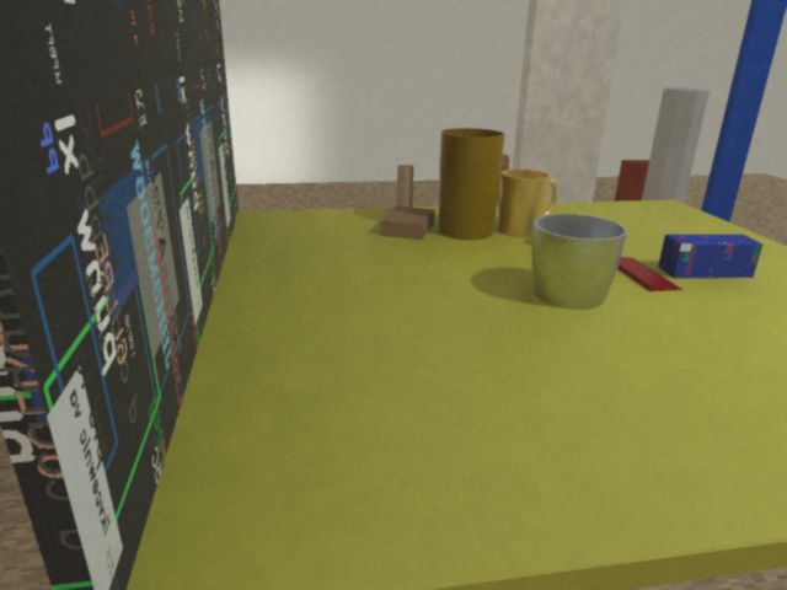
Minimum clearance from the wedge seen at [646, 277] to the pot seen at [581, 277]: 6.9 cm
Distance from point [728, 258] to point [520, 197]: 33.0 cm
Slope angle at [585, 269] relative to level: 85 deg
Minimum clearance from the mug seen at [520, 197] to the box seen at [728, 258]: 21.0 cm
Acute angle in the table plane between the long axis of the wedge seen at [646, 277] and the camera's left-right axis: 81 deg
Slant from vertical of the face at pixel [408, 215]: 90 deg
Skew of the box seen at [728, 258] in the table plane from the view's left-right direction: 4 deg
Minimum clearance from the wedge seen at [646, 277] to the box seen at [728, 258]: 1.1 cm
